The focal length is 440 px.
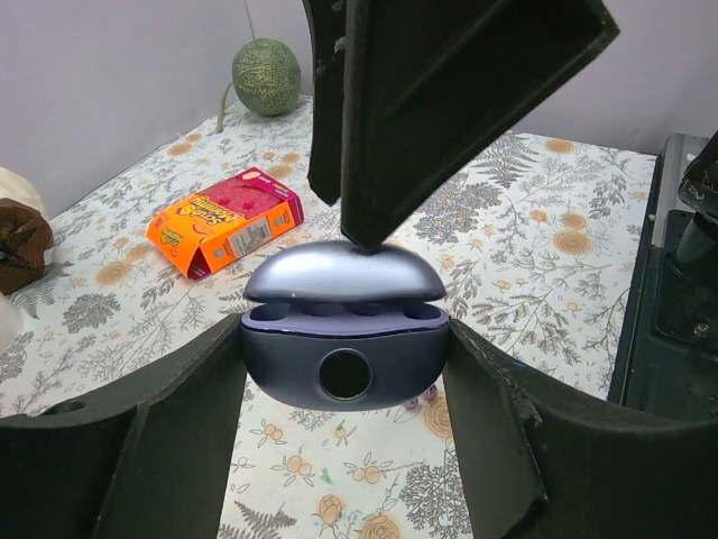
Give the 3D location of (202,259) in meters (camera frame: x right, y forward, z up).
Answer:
(-0.165, 0.492, 0.015)

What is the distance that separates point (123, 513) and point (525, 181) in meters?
0.60

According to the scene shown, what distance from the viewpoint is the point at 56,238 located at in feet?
1.90

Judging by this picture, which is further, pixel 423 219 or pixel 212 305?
pixel 423 219

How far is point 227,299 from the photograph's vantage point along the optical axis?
1.550 feet

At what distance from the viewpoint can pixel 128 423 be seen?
68 millimetres

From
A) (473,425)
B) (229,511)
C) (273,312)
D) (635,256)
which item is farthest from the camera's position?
(635,256)

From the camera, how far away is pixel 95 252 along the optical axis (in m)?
0.55

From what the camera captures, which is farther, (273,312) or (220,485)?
(273,312)

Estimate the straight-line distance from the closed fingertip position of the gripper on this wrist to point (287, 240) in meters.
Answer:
0.40

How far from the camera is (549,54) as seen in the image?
0.10 m

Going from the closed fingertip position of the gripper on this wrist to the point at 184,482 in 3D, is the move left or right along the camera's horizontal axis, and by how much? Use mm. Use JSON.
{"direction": "left", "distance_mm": 33}

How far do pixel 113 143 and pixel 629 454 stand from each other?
797 mm

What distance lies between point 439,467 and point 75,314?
16.01 inches

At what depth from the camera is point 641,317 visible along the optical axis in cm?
40.9

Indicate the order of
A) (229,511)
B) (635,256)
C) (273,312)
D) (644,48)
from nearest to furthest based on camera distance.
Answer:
(273,312) < (229,511) < (635,256) < (644,48)

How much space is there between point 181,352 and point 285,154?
61.5 centimetres

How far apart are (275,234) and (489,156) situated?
331 mm

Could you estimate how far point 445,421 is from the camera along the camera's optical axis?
1.162ft

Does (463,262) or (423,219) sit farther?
(423,219)

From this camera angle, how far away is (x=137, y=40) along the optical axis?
0.68 m

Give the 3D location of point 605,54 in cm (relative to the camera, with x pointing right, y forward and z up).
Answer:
(34.9, 59.4, 29.9)

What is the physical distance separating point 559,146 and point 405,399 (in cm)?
62.4

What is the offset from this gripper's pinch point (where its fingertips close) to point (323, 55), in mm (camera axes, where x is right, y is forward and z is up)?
(-10, 39, 112)

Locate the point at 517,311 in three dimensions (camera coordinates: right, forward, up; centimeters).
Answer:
(16.3, 42.8, -3.7)

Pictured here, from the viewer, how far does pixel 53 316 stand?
18.75 inches

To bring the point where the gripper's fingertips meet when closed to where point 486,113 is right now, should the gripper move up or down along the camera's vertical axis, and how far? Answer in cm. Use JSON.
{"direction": "up", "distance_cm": 5.9}
